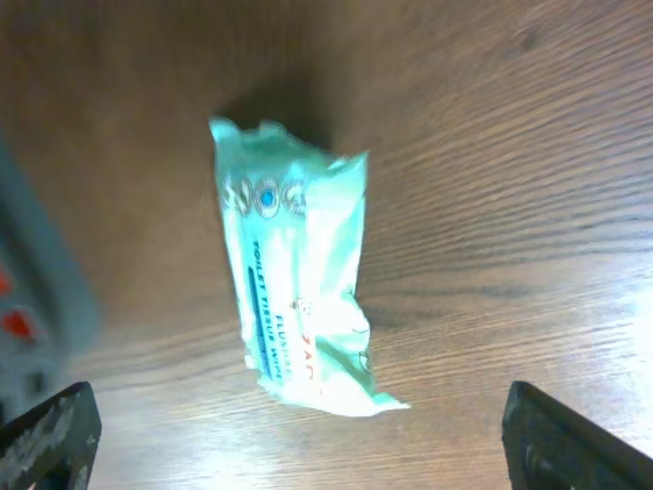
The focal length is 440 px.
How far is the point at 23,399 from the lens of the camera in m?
0.192

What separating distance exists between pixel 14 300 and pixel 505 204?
22.0 cm

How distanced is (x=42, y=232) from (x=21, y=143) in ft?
0.157

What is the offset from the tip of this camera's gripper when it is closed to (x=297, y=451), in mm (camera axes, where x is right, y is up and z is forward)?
(-11, -80, 149)

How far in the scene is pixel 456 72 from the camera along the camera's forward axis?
0.160 meters

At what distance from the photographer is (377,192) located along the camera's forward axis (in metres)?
0.182

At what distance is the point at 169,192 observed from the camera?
0.209 metres

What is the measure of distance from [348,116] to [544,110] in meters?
0.070

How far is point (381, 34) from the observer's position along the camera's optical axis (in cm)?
16.2

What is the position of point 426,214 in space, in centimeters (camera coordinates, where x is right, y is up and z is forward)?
(4.0, 1.2, 18.0)

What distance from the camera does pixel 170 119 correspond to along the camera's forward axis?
0.196 metres

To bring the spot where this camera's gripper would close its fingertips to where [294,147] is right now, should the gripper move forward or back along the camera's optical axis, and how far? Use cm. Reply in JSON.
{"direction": "forward", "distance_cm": 5.5}

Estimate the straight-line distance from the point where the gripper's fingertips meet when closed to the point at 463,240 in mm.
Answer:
109

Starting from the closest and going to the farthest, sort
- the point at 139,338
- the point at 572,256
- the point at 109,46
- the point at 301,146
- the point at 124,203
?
1. the point at 301,146
2. the point at 572,256
3. the point at 109,46
4. the point at 124,203
5. the point at 139,338

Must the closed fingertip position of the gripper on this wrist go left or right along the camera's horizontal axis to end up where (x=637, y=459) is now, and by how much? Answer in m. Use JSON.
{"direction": "right", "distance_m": 0.049}

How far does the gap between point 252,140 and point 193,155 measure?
45mm

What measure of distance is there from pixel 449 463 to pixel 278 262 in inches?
5.53

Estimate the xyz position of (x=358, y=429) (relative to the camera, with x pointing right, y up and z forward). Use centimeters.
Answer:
(1.6, -9.4, 22.6)

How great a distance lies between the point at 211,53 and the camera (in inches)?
7.11

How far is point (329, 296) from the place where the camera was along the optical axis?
0.161m

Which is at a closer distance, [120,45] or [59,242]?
[120,45]

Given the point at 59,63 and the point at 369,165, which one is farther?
the point at 59,63

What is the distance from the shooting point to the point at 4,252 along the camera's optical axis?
0.664 ft

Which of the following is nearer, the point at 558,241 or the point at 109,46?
the point at 558,241

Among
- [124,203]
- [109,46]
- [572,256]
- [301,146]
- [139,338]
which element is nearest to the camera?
[301,146]

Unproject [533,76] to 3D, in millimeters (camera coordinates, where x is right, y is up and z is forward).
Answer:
(71, 58, 154)

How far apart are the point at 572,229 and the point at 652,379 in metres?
0.070
